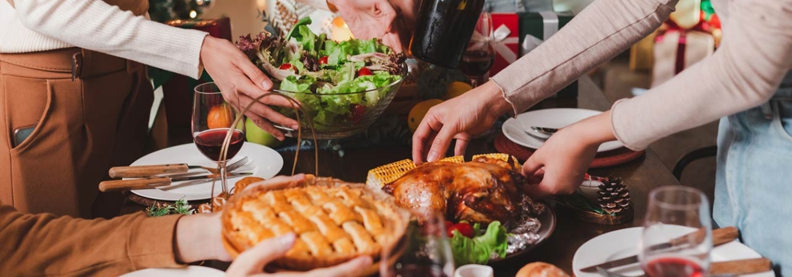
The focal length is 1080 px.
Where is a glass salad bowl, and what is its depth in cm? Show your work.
Position in the image: (342, 109)
Edge pixels: (278, 126), (395, 95)
Size in the image = √((395 - 278)² + (126 - 95)²) = 121 px
True size ≈ 20.6 cm
Distance = focal length · true size / size in the image = 1080 · 20.6 / 121 = 183.9 cm
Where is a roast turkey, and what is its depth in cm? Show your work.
Position in the image: (465, 190)
Edge pixels: (385, 185), (533, 202)
Size in the image = √((533 - 385)² + (202 - 185)²) = 149 px
True size ≈ 20.9 cm
Distance = focal length · true size / size in the image = 1080 · 20.9 / 149 = 151.5 cm
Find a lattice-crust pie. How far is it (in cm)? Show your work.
Position in the image: (315, 221)
Edge pixels: (222, 219), (407, 222)
Size in the image = √((407 - 222)² + (222 - 219)²) = 185 px
True size ≈ 22.6 cm
Distance = focal length · true size / size in the image = 1080 · 22.6 / 185 = 131.9 cm
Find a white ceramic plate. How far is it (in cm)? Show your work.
Position in the image: (194, 156)
Edge pixels: (132, 192), (283, 158)
Size in the image = √((283 - 132)² + (192 - 158)²) = 155 px
True size ≈ 26.9 cm
Distance = focal length · true size / size in the image = 1080 · 26.9 / 155 = 187.4 cm
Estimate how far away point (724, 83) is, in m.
1.353
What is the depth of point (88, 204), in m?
2.083
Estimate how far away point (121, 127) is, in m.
2.177
